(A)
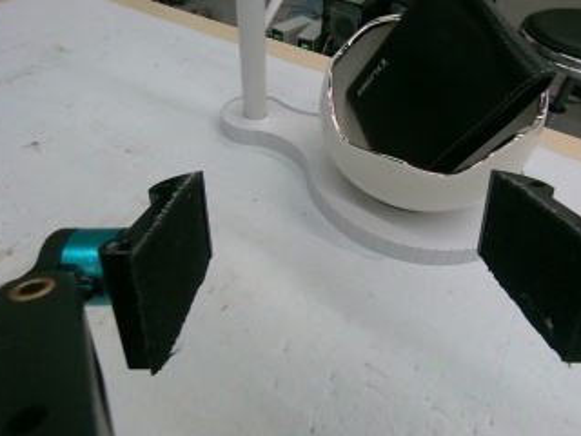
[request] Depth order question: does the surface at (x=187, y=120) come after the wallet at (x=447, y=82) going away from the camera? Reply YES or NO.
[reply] YES
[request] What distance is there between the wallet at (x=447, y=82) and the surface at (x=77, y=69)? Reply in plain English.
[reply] It's about 369 mm.
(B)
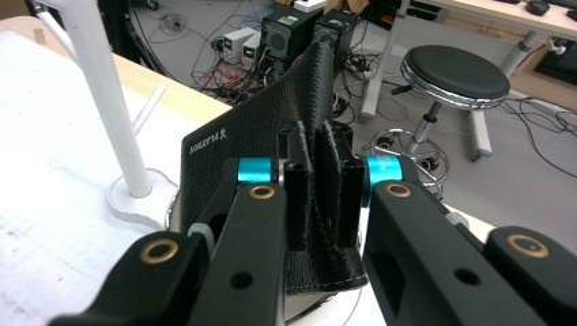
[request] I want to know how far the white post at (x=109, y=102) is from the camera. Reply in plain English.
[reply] About 210 mm from the camera.
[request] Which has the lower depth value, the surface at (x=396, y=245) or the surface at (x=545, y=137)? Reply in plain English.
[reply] I'd say the surface at (x=396, y=245).
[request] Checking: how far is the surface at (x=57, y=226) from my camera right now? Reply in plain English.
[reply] Roughly 263 mm from the viewpoint.
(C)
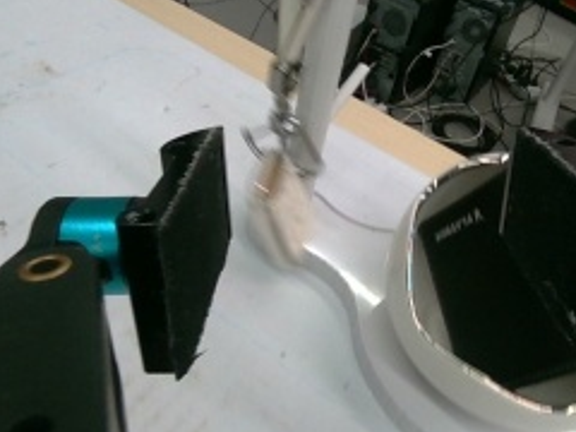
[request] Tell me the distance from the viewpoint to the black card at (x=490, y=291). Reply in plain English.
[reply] 247 mm from the camera.
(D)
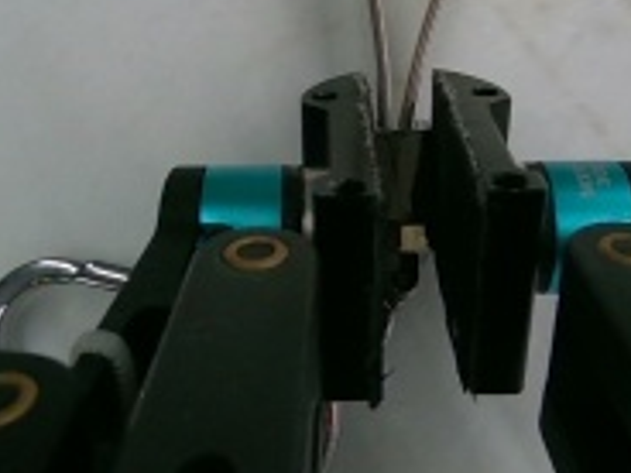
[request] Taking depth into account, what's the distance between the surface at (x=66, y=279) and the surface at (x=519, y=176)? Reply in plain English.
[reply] Looks like 65 mm.
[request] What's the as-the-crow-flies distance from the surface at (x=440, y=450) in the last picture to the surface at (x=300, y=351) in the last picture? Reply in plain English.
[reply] Best guess: 47 mm.
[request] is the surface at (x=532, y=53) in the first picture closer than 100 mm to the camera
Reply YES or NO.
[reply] NO
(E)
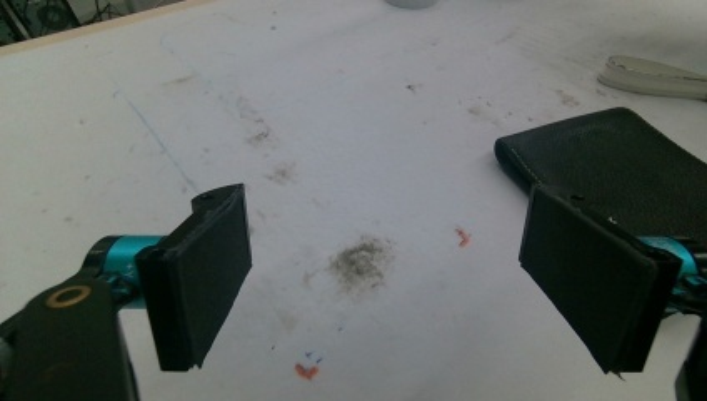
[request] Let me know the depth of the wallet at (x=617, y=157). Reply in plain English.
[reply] Somewhere near 204 mm.
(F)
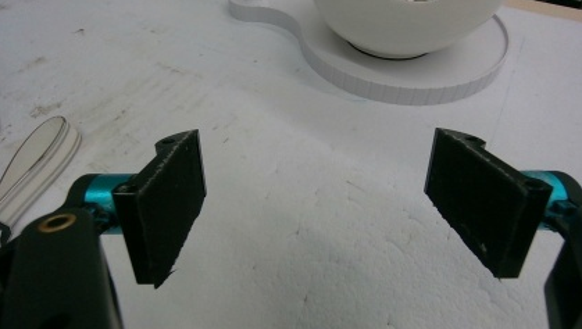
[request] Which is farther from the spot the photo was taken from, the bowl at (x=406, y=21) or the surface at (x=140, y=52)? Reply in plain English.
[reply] The surface at (x=140, y=52) is the farther one.
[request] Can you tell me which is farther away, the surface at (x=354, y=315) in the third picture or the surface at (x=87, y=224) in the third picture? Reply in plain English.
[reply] The surface at (x=354, y=315) in the third picture is further away.
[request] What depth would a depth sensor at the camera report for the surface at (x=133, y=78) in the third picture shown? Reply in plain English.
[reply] 452 mm or so.
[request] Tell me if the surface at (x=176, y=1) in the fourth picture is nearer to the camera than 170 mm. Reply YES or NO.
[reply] YES
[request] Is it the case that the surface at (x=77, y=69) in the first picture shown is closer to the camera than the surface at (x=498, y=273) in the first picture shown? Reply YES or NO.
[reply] NO
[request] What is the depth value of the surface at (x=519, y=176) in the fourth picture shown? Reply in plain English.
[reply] I'd say 80 mm.
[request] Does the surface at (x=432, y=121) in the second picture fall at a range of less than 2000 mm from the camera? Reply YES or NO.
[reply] YES
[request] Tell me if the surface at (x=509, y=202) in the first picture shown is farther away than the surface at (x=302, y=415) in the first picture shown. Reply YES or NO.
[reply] NO
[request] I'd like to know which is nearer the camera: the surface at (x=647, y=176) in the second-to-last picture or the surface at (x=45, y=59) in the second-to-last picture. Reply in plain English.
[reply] The surface at (x=647, y=176) in the second-to-last picture is nearer the lens.
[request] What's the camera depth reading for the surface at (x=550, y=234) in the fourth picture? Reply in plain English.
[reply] About 83 mm.
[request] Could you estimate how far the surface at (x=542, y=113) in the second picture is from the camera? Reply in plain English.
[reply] Approximately 1831 mm.
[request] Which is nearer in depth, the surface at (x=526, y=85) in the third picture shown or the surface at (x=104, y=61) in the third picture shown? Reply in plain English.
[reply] The surface at (x=104, y=61) in the third picture shown is closer to the camera.
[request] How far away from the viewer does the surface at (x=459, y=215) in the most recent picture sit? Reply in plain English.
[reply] The surface at (x=459, y=215) in the most recent picture sits about 92 mm away.
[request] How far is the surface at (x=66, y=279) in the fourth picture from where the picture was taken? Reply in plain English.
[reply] The camera is 108 mm from the surface at (x=66, y=279) in the fourth picture.
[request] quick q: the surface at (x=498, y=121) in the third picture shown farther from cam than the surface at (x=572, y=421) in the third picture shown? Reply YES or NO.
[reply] YES
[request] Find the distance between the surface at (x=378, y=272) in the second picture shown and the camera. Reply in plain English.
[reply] Looks like 75 mm.
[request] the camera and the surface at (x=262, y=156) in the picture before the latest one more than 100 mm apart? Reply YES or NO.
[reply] YES
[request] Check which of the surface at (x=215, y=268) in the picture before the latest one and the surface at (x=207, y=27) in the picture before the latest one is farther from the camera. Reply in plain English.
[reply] I think the surface at (x=207, y=27) in the picture before the latest one.
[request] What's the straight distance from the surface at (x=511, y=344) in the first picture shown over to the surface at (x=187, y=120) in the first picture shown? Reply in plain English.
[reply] 297 mm
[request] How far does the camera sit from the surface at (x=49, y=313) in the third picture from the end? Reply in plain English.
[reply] Close to 109 mm.
